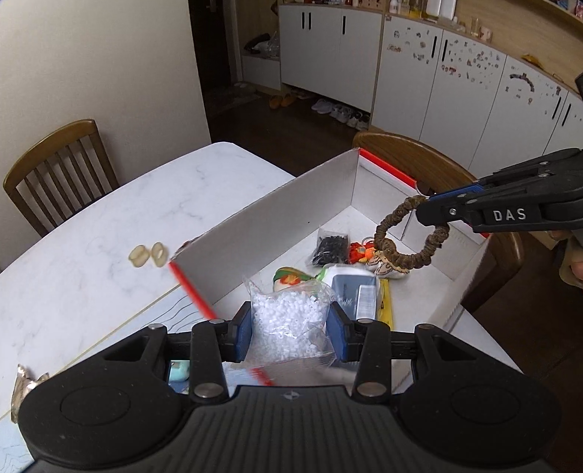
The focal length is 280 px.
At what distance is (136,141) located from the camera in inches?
41.60

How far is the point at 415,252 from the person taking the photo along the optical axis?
37.8cm

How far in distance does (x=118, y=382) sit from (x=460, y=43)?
72.94 inches

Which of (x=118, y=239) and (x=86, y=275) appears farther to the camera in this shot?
(x=118, y=239)

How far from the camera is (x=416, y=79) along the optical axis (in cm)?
146.2

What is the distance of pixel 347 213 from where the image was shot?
0.426 m

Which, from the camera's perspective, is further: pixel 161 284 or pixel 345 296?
pixel 161 284

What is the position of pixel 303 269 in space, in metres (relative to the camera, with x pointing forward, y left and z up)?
(0.363, -0.016, -0.043)

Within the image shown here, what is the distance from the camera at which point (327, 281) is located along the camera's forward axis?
0.909 feet

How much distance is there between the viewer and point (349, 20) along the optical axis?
1.502 meters

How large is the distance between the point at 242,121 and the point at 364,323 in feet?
7.830

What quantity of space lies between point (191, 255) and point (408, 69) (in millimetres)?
1838

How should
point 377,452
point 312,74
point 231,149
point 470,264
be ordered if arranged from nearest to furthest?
point 377,452
point 470,264
point 231,149
point 312,74

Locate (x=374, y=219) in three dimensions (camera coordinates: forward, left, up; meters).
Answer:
(0.411, -0.126, 0.027)

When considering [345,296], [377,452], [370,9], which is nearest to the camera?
[377,452]

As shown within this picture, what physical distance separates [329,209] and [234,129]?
199.9cm

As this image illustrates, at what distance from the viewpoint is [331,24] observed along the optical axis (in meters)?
1.615

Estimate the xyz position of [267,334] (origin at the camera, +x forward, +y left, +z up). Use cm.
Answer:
(13.6, 1.2, -5.0)

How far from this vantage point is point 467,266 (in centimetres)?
30.5

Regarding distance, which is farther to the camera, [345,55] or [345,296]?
[345,55]

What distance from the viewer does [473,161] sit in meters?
1.482

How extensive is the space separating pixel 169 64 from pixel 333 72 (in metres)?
1.388

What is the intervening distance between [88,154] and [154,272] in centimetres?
87.9
